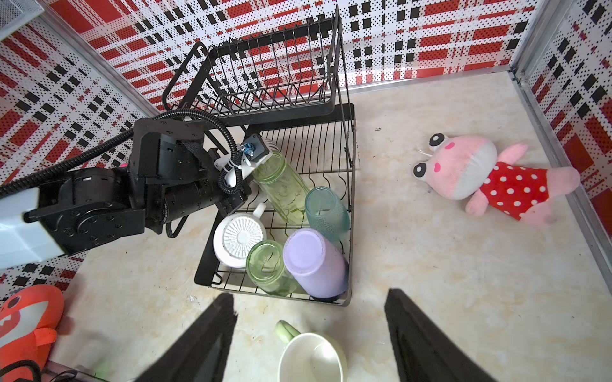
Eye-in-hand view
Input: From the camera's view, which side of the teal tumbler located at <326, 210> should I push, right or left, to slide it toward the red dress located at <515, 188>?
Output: left
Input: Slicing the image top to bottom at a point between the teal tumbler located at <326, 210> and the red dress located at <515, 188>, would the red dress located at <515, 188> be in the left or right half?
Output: right
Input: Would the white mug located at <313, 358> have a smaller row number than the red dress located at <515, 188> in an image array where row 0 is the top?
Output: no
